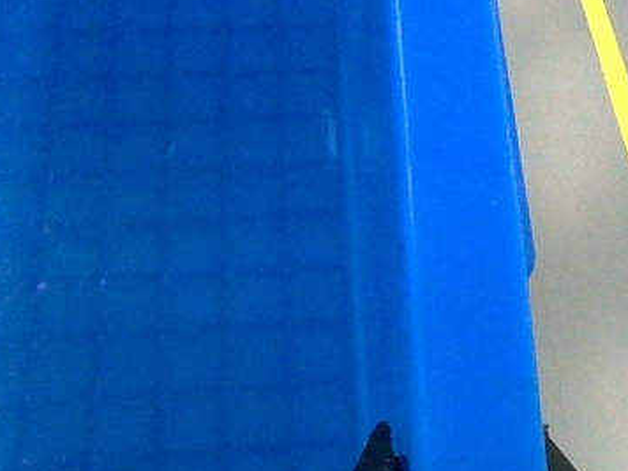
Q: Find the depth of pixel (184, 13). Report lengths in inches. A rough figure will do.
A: 11 inches or so.
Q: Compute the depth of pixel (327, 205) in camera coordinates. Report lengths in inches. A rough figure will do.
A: Roughly 11 inches.
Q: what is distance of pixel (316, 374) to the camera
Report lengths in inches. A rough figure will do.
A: The depth is 10 inches.
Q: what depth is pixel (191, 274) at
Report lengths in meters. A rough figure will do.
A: Pixel (191, 274) sits about 0.25 meters away.
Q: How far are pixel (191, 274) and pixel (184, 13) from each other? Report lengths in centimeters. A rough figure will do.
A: I get 11 centimeters.
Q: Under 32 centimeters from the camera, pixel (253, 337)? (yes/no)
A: yes
